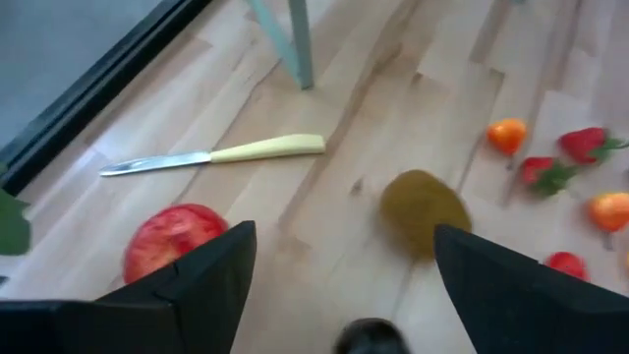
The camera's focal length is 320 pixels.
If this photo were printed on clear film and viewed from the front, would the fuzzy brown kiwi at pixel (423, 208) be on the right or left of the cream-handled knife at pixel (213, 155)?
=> right
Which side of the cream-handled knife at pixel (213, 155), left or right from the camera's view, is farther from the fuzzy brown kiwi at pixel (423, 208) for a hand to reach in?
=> left
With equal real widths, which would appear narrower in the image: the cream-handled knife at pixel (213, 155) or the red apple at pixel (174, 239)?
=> the cream-handled knife
